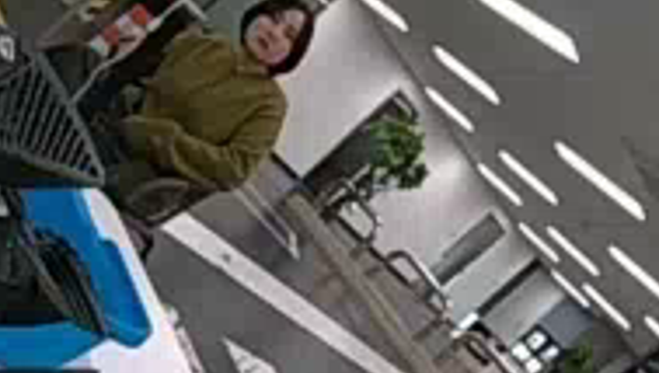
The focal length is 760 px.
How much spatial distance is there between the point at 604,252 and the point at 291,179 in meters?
3.257

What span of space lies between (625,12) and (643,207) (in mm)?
2395

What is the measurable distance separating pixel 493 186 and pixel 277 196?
2.374 metres

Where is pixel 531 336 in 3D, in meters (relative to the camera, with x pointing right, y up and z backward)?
(2.155, -1.604, -7.923)

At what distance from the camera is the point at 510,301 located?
811.8 cm

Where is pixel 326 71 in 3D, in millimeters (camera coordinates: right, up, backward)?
(-34, 1151, -7897)

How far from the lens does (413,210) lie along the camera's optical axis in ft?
26.519

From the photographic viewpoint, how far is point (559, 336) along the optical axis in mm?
7885

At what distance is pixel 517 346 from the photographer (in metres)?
7.894

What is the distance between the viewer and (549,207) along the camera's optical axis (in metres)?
7.885

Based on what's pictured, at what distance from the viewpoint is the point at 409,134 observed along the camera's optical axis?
7.721 metres

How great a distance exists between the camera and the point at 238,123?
8.209 ft

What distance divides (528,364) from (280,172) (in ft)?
10.653

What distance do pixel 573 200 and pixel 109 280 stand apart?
7.377 m

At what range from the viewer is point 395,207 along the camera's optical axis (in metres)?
8.049

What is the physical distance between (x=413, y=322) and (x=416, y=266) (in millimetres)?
613

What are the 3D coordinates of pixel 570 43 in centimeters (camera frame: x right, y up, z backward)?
(168.7, 99.0, -542.2)

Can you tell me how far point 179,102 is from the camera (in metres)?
2.510
